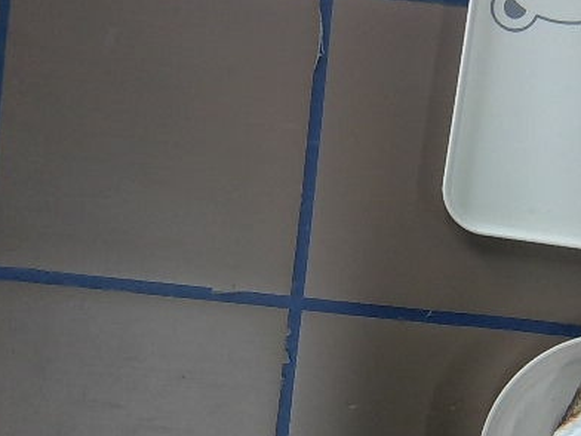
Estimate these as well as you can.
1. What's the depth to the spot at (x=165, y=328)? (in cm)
52.0
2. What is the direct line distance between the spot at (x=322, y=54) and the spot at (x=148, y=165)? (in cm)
15.4
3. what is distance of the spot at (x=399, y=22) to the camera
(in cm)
52.3
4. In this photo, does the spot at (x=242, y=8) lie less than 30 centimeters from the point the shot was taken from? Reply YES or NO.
NO
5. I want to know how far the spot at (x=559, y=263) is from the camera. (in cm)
50.6
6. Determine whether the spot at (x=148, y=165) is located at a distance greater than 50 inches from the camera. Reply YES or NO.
NO
